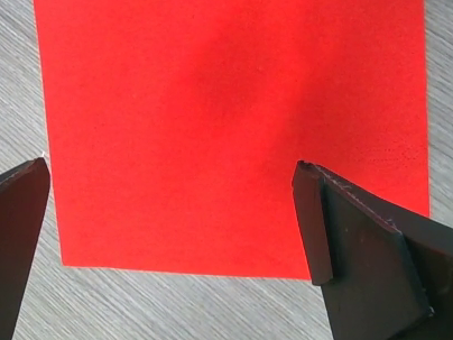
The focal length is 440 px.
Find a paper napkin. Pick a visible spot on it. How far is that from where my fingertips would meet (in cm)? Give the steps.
Where the fingertips would meet: pixel (170, 175), depth ~ 14.9 cm
Paper napkin: pixel (232, 55), depth ~ 22.3 cm
Forward = object depth - fingertip depth = 22.3 - 14.9 = 7.4 cm
Right of the fingertips ~ 3.0 cm
Down from the fingertips ~ -5.2 cm
Straight-line distance = sqrt(forward**2 + right**2 + down**2) = sqrt(7.4**2 + 3.0**2 + (-5.2)**2) = 9.5 cm
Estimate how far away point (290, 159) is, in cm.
22.0
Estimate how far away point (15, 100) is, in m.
0.27
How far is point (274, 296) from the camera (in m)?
0.23
